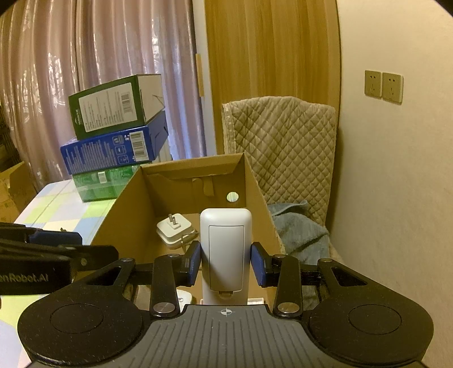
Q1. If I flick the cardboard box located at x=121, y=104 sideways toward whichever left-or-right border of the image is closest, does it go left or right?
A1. left

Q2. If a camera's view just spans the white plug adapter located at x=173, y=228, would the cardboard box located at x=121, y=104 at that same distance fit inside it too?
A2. no

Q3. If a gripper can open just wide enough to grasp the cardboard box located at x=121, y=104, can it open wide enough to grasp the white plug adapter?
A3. yes

